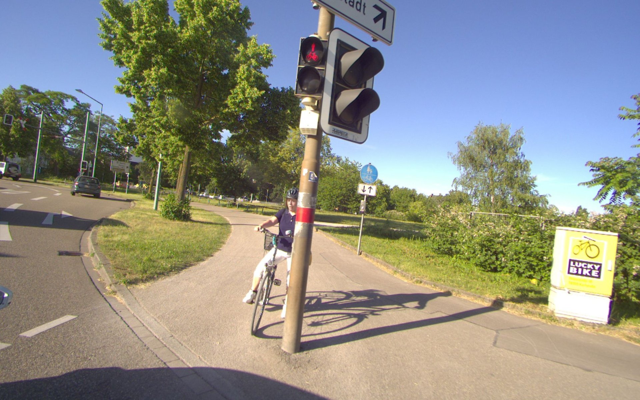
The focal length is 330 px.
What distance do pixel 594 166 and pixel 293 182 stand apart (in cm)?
2085

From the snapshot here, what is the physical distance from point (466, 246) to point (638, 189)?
460cm

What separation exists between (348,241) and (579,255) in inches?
331

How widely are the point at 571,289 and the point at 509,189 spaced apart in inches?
1183

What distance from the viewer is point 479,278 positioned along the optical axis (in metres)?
8.75

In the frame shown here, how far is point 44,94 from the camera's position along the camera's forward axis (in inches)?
1942

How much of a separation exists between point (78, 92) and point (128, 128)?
11.4 meters

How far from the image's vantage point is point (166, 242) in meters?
8.64

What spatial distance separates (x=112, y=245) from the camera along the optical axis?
718 cm

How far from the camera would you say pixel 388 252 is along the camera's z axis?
37.6ft

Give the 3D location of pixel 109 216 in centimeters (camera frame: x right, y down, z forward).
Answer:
(-813, 29, 1262)

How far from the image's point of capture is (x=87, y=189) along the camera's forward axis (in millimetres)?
22724

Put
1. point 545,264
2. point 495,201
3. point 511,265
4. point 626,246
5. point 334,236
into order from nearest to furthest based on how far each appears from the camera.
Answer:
point 626,246
point 545,264
point 511,265
point 334,236
point 495,201

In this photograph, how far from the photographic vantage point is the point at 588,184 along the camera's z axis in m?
10.00

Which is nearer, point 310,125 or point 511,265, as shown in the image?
point 310,125

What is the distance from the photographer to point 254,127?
13.3m

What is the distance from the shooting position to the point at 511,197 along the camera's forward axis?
104ft

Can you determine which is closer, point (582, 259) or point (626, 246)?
point (582, 259)

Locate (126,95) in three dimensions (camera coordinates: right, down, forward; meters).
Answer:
(-6.66, -3.74, 11.26)

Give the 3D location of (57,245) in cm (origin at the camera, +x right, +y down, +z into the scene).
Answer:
(-572, 76, 713)

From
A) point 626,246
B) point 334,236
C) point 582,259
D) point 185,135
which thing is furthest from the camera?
point 334,236

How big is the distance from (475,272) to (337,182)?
160 ft

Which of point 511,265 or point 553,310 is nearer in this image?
point 553,310
